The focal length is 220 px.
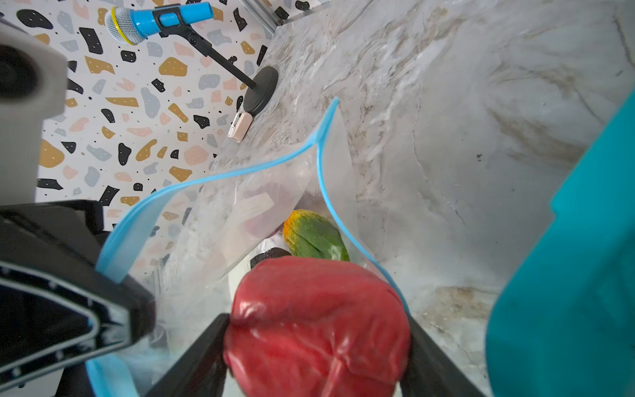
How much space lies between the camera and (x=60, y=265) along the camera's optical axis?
3.28 inches

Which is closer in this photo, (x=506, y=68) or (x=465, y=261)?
(x=465, y=261)

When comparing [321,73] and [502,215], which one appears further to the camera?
[321,73]

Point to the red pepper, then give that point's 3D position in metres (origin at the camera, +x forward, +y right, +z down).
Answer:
(316, 323), at (0.078, 0.001, 0.042)

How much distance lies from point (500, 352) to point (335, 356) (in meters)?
0.050

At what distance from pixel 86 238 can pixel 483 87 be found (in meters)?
0.291

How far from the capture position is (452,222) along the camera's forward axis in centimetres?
18.0

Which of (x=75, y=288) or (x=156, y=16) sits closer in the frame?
(x=75, y=288)

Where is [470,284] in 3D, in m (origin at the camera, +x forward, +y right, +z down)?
(0.160, 0.113, 0.059)

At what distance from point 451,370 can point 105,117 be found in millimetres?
720

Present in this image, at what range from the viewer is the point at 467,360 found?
0.489ft

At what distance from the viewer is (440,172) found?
0.650ft

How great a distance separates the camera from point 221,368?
6.9cm

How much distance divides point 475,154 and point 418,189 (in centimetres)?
5.0

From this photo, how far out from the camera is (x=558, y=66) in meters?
0.165

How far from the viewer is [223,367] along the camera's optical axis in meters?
0.070

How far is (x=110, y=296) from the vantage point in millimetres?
81

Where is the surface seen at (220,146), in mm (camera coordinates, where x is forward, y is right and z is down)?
(670, -280, -139)

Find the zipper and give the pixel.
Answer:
(220, 177)
